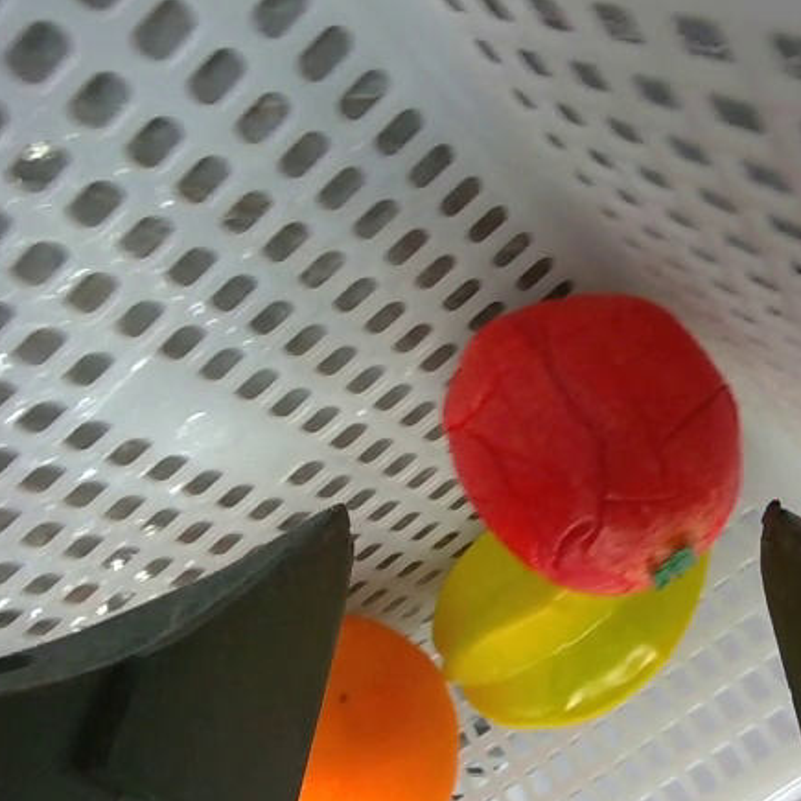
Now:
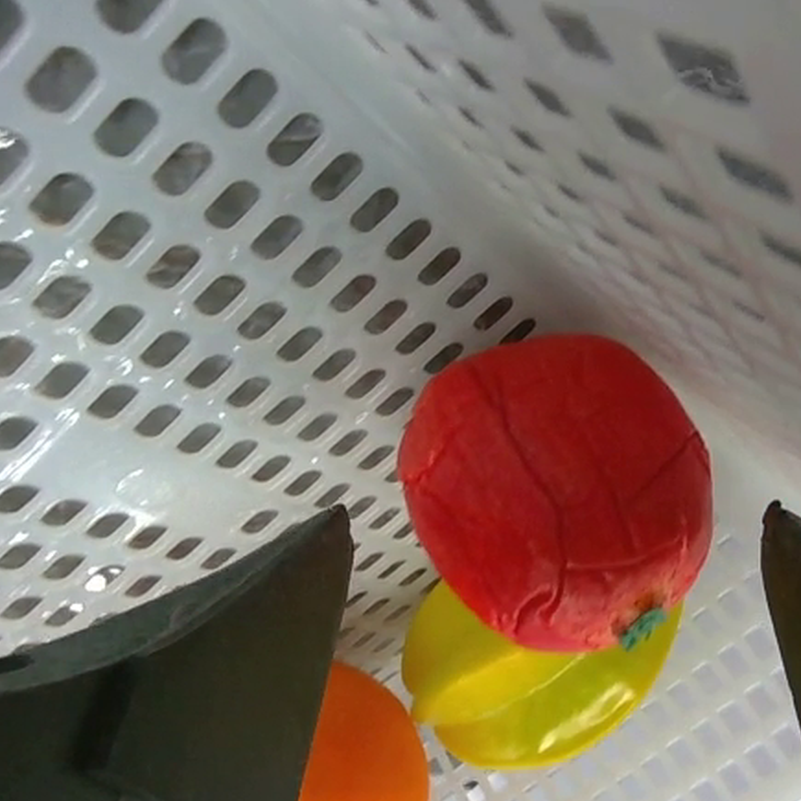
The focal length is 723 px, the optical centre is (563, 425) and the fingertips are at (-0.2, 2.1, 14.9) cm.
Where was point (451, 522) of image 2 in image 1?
[495, 460]
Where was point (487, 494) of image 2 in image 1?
[531, 431]
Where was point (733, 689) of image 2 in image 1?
[728, 674]
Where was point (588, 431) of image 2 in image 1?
[628, 374]
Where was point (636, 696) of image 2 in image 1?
[660, 658]
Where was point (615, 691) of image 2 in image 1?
[640, 652]
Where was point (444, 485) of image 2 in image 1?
[490, 425]
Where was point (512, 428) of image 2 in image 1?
[556, 370]
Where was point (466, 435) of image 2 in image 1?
[513, 378]
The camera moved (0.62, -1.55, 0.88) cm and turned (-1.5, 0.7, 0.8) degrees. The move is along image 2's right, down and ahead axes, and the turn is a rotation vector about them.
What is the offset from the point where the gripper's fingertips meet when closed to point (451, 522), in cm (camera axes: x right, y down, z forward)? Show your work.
Match in image 1: (495, 460)
Lens distortion: small
Without the rotation = (495, 460) rotated by (1.5, -0.7, -0.8) degrees = (487, 442)
Parallax in y = 442 - 522 = -80 px
Pixels from centre = 442 - 425 = 17 px
Depth = (focal length * move down - pixels from centre * move ahead) / parallax = (723 * (-1.55) - 17 * 0.88) / (-80) = (-1120.65 - 14.96) / (-80) = -1135.61 / (-80) = 14.2 cm
Right of the camera = (x - centre x) * depth / focal length = (451 - 563) * 14.2 / 723 = -2.2 cm
Down from the camera = (y - centre y) * depth / focal length = (522 - 425) * 14.2 / 723 = 1.9 cm
From the fingertips = (right, down, depth) - fingertips = (-2.2, 1.9, 14.2) - (-0.2, 2.1, 14.9) = (-2.0, -0.2, -0.7) cm
Is that point where the fingertips would close? maybe
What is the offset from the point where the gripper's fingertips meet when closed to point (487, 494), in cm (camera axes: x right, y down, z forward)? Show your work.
Match in image 1: (531, 431)
Lens distortion: small
Without the rotation = (531, 431) rotated by (1.5, -0.7, -0.8) degrees = (522, 413)
Parallax in y = 413 - 494 = -81 px
Pixels from centre = 413 - 425 = -12 px
Depth = (focal length * move down - pixels from centre * move ahead) / parallax = (723 * (-1.55) - (-12) * 0.88) / (-81) = (-1120.65 - (-10.56)) / (-81) = -1110.09 / (-81) = 13.7 cm
Right of the camera = (x - centre x) * depth / focal length = (487 - 563) * 13.7 / 723 = -1.4 cm
Down from the camera = (y - centre y) * depth / focal length = (494 - 425) * 13.7 / 723 = 1.3 cm
From the fingertips = (right, down, depth) - fingertips = (-1.4, 1.3, 13.7) - (-0.2, 2.1, 14.9) = (-1.2, -0.8, -1.2) cm
Is that point where the fingertips would close? maybe
